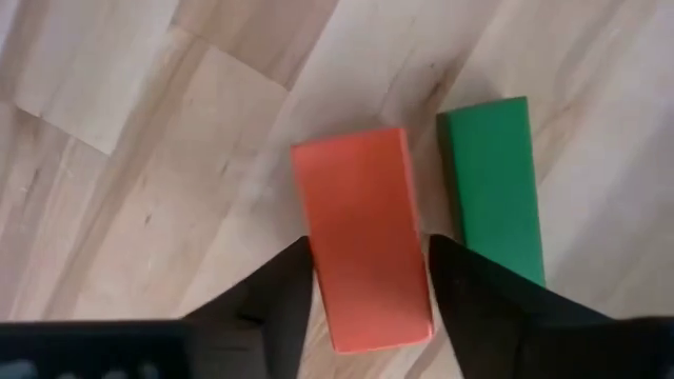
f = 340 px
Q: If the salmon block @ [363, 247] is towed to the right on screen, is it being pulled toward the green block @ [490, 183]?
A: yes
Q: Suppose the green block @ [490, 183] and the salmon block @ [363, 247] switched positions. On which side of the salmon block @ [363, 247] would the green block @ [490, 183] then be, right or left?
A: left
Q: For a loop over y counting up from 0 in top-left-origin pixel coordinates, which is reached first, the salmon block @ [363, 247] or the green block @ [490, 183]?
A: the green block
